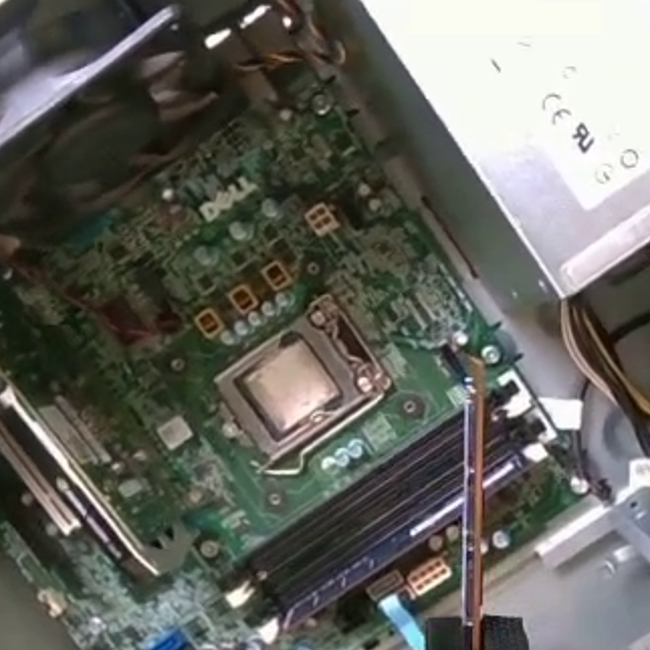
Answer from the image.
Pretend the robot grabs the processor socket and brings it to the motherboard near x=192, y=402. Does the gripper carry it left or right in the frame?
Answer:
left
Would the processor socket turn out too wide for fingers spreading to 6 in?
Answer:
Nope
